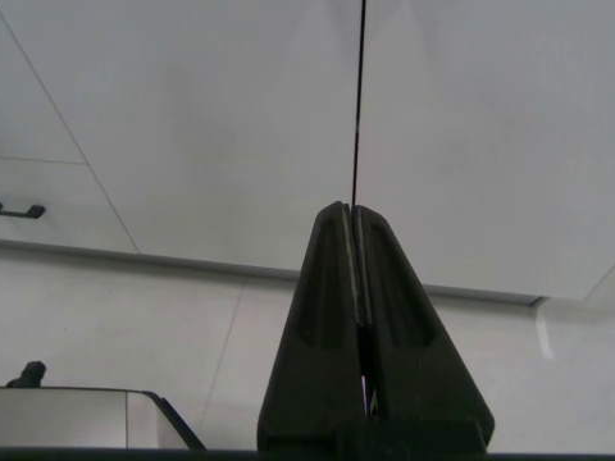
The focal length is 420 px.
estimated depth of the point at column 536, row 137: 19.5 inches.
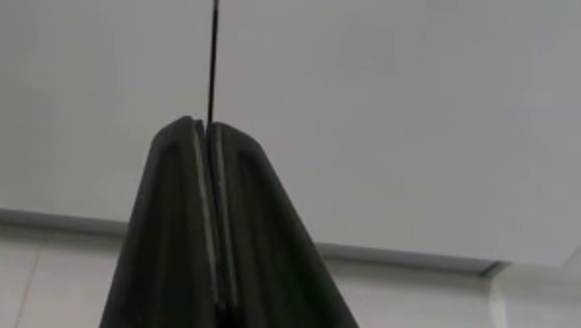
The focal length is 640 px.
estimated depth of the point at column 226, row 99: 23.6 inches.
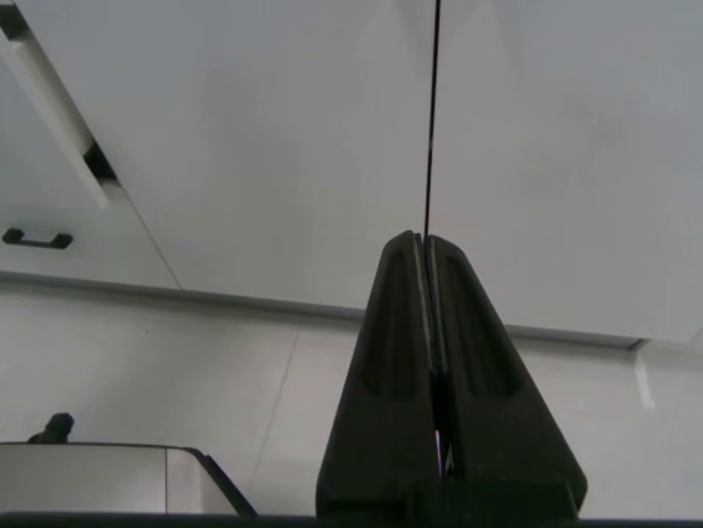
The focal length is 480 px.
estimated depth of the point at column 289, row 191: 23.4 inches.
